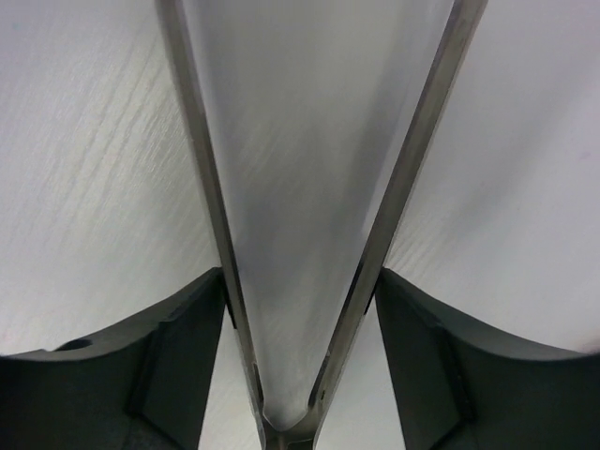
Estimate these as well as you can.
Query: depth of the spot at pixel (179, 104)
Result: 5.1 inches from the camera.
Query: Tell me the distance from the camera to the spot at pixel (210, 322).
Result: The depth is 5.0 inches.
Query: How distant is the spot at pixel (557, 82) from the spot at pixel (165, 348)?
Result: It's about 6.4 inches.
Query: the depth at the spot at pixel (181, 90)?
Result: It's about 5.1 inches away.
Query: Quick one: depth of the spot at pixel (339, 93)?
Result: It's about 5.3 inches away.
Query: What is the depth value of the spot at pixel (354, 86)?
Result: Close to 5.3 inches.
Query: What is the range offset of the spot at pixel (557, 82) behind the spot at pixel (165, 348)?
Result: Depth difference is 2.1 inches.
